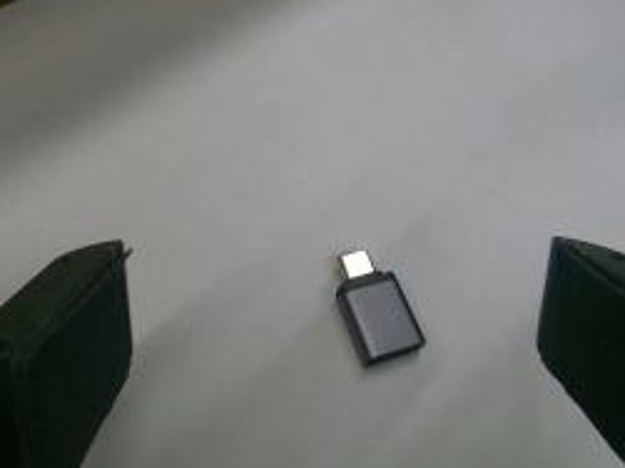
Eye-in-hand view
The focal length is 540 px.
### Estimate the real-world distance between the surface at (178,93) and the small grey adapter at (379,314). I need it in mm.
My estimate is 85 mm.

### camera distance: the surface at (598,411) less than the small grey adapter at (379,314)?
Yes.

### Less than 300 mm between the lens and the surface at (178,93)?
Yes.

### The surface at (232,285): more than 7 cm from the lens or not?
Yes.

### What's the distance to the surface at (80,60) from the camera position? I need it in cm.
It's roughly 15.4 cm from the lens.

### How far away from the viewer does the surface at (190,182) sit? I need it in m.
Roughly 0.138 m from the viewpoint.

